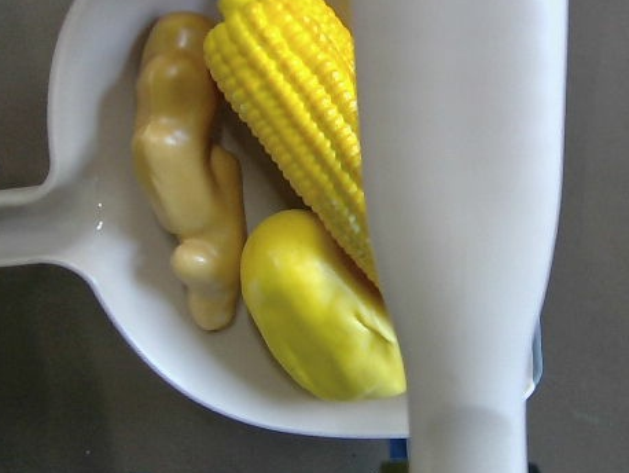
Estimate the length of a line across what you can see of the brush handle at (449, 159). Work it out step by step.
Actual span ≈ 3.4 cm
Edge pixels: (364, 159), (561, 159)
Span in pixels = 561 - 364 = 197 px
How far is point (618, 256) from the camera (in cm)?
29.5
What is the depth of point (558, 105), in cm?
10.8
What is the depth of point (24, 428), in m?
0.369
